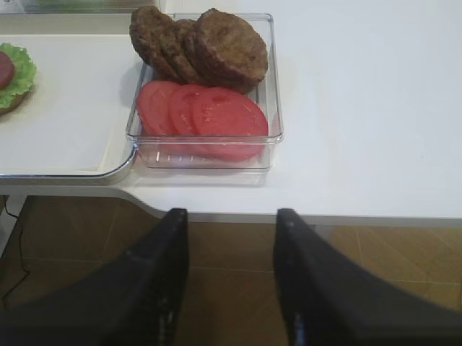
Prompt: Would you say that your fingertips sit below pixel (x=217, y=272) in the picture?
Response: no

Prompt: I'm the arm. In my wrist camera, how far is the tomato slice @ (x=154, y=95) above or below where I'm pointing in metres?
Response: up by 0.006

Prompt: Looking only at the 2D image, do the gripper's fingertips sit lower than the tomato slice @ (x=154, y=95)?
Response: yes

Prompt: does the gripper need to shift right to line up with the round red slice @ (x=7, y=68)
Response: no

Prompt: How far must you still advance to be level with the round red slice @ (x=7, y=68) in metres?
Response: 0.279

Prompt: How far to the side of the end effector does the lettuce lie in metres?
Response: left by 0.217

